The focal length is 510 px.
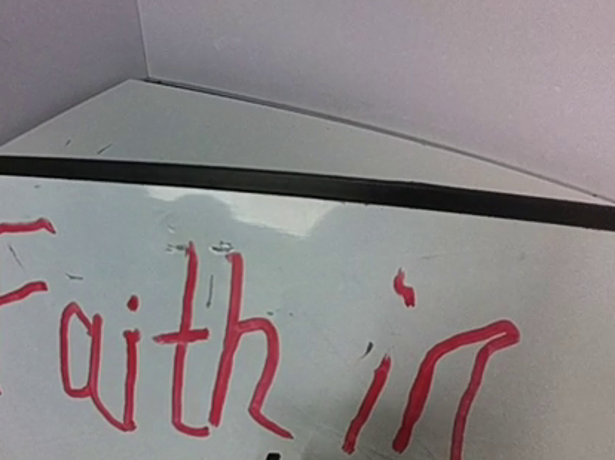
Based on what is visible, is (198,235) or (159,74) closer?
(198,235)

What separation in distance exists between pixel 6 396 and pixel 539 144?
55.2cm

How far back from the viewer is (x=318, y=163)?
524 millimetres

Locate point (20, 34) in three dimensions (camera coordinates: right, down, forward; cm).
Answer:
(-37.2, -26.3, 56.8)

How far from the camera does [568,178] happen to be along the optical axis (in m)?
0.53

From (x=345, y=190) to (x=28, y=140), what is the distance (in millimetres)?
601

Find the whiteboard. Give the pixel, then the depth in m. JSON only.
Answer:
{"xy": [603, 367], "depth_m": 0.110}

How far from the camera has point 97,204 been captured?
122 millimetres

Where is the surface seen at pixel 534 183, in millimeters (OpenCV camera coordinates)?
(236, -48, 498)

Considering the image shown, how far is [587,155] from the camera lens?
0.50 meters

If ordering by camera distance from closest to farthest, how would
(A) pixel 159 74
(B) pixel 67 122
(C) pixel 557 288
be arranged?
(C) pixel 557 288 < (B) pixel 67 122 < (A) pixel 159 74

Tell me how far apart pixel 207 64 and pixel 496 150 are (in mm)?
426

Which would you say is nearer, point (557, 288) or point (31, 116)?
point (557, 288)

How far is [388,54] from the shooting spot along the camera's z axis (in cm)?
57.3

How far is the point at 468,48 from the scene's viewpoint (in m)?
0.52

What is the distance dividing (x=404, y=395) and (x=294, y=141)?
466 millimetres

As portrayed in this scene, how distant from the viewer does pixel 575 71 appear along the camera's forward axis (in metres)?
0.47

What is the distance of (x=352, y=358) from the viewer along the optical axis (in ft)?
0.39
